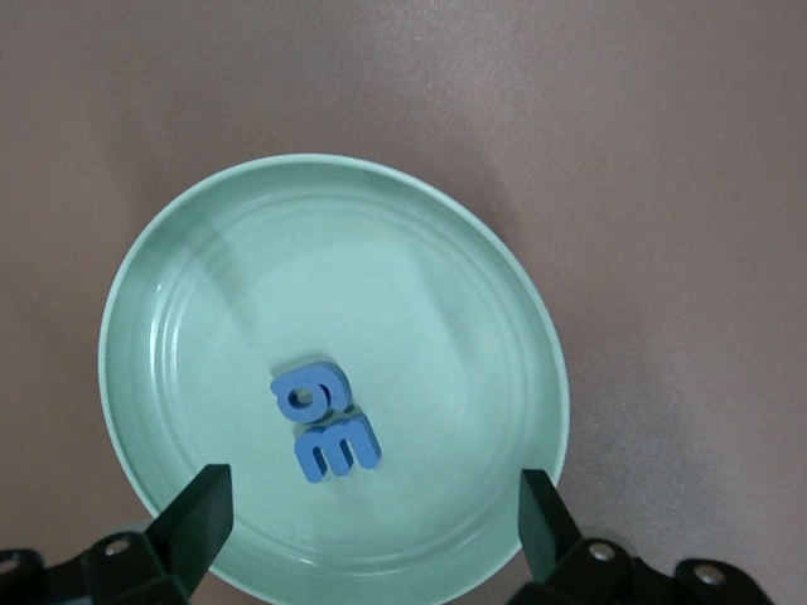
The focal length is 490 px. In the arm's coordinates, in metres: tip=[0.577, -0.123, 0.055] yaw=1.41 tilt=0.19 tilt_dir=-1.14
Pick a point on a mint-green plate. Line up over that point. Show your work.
Mint-green plate: at (290, 261)
Going straight down, the gripper lands at: (403, 422)
Offset right in the picture ≈ -0.047 m
Offset up in the picture ≈ 0.072 m
Picture right, in the arm's axes = (cos(yaw), sin(yaw)) = (cos(1.41), sin(1.41)) = (0.160, 0.987)
Picture up, in the arm's axes = (-sin(yaw), cos(yaw)) = (-0.987, 0.160)
Move = offset right × picture right + offset up × picture up = -0.047 × (0.160, 0.987) + 0.072 × (-0.987, 0.160) = (-0.079, -0.035) m
New position = tip + move = (0.577, -0.123) + (-0.079, -0.035) = (0.498, -0.158) m
Distance to move = √((-0.079)² + (-0.035)²) = 0.086 m
Lined up already (within 0.02 m)? 0.086 ≥ 0.02, so no
